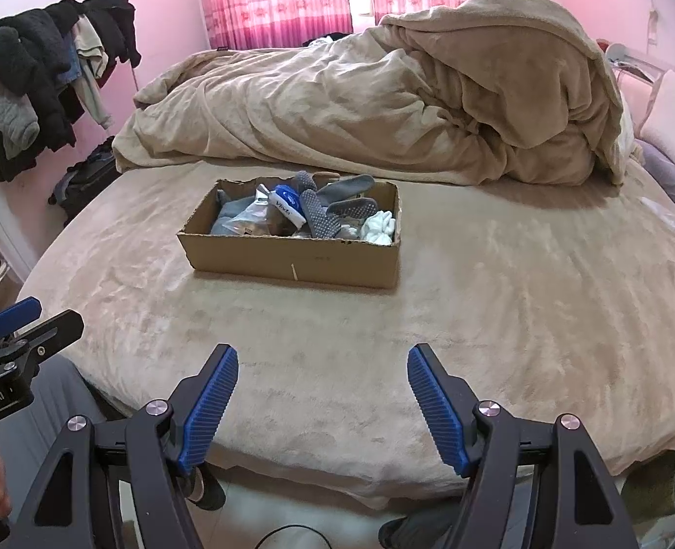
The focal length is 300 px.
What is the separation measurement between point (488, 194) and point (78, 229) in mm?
838

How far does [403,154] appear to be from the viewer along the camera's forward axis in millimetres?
487

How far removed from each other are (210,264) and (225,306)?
61mm

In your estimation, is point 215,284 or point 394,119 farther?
point 394,119

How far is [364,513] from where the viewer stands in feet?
1.739

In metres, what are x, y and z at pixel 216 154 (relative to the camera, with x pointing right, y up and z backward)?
(-0.266, 0.265, -0.593)

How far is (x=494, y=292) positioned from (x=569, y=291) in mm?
123

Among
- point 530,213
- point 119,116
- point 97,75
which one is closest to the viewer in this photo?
point 530,213

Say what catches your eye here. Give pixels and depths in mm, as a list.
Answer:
- bed (497, 319): 299 mm
- cardboard box (293, 260): 319 mm
- heaped duvet (375, 109): 439 mm

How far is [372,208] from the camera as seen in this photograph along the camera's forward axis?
0.315 m

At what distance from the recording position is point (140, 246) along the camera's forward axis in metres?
0.413

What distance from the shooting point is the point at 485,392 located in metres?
0.249

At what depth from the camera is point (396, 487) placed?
233mm

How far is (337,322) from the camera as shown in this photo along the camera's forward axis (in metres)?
0.312

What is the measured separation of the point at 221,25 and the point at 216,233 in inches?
116.41

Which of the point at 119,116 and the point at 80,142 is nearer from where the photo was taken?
the point at 80,142

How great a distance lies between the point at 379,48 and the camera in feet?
1.776

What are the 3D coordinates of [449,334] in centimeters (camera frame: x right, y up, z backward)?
(11.6, -6.2, -29.3)
